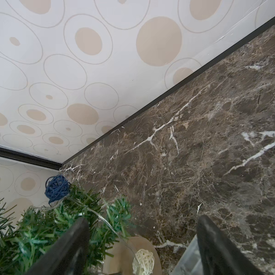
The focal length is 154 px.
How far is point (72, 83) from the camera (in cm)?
43.5
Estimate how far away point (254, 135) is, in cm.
24.2
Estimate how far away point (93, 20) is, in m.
0.312
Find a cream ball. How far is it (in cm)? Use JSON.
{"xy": [143, 262], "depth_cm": 19.4}
